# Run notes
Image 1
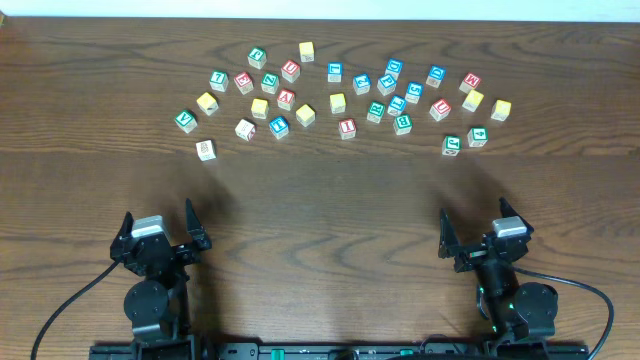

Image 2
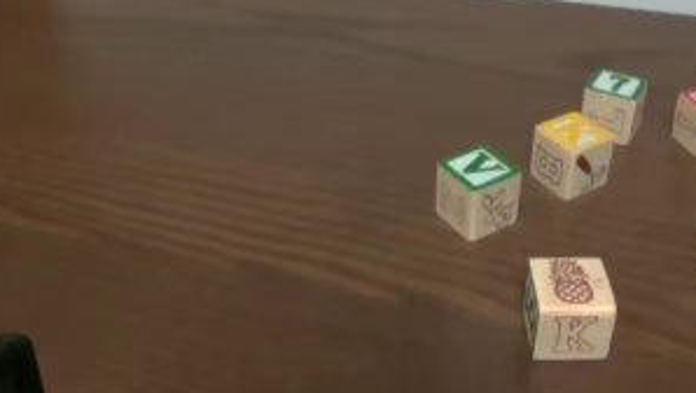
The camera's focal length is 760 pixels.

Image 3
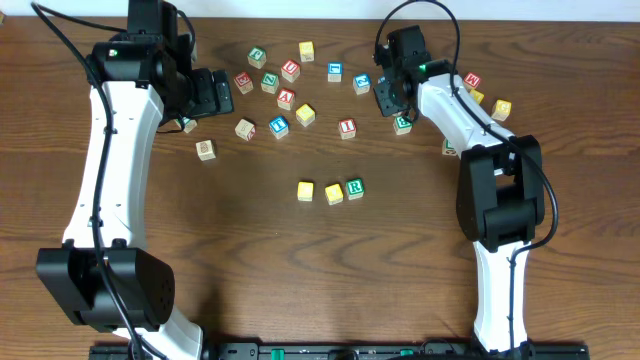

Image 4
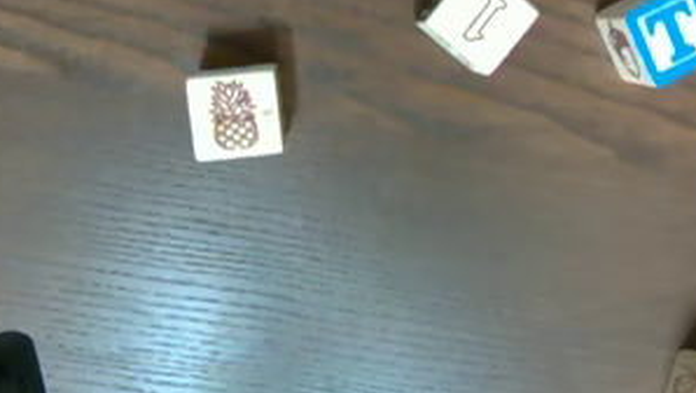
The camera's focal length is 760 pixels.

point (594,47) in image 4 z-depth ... 0.293 m.
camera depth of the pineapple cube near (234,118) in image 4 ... 0.263 m.
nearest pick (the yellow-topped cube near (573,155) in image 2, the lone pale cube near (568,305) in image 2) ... The lone pale cube.
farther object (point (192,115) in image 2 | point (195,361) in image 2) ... Point (192,115) in image 2.
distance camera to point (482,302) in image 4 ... 0.316 m.
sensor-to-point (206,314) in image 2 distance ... 0.337 m.
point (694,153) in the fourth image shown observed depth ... 0.305 m.
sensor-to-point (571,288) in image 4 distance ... 0.316 m.
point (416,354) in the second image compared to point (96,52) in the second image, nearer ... Point (416,354) in the second image.
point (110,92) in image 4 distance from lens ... 0.289 m.
